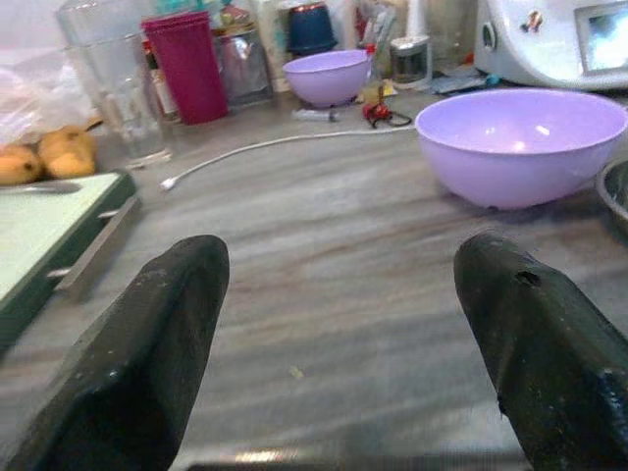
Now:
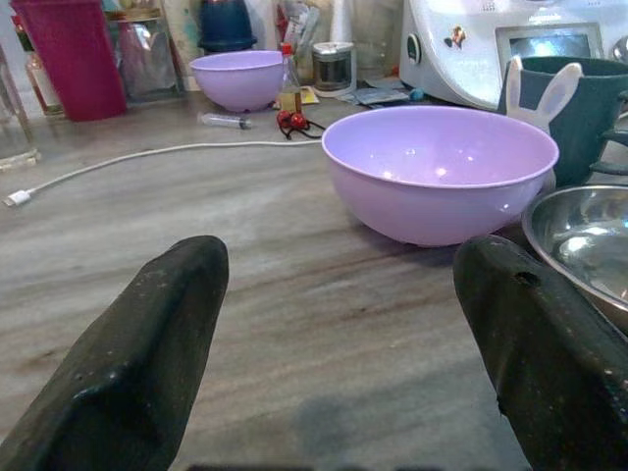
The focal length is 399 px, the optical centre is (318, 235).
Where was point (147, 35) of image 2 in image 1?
[244, 46]
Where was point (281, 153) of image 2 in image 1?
[370, 140]
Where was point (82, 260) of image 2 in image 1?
[227, 226]
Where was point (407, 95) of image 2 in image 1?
[483, 81]
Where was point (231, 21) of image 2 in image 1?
[314, 26]
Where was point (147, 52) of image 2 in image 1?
[244, 61]
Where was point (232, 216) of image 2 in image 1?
[337, 191]
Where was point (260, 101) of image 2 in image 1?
[345, 96]
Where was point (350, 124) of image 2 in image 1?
[436, 110]
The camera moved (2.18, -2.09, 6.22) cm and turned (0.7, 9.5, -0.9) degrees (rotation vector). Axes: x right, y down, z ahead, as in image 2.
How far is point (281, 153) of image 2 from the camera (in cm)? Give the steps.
In image 1: (370, 140)
Lens distortion: small
Corrected for the turn = (370, 140) rotated by (-0.7, -9.5, 0.9) degrees = (305, 146)
Shift in x = 305 − 281 = 24 px
Pixels from centre = 305 − 318 = -13 px
Depth = (focal length × move right − pixels from centre × move ahead) ÷ shift = (399 × 2.18 − (-13) × 6.22) ÷ 24 = (869.82 − (-80.86)) ÷ 24 = 950.68 ÷ 24 = 39.6 cm
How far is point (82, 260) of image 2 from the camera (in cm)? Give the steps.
In image 1: (227, 226)
Lens distortion: small
Corrected for the turn = (227, 226) rotated by (-0.7, -9.5, 0.9) degrees = (154, 228)
Shift in x = 154 − 82 = 72 px
Pixels from centre = 154 − 318 = -164 px
Depth = (focal length × move right − pixels from centre × move ahead) ÷ shift = (399 × 2.18 − (-164) × 6.22) ÷ 72 = (869.82 − (-1020.08)) ÷ 72 = 1889.9 ÷ 72 = 26.2 cm
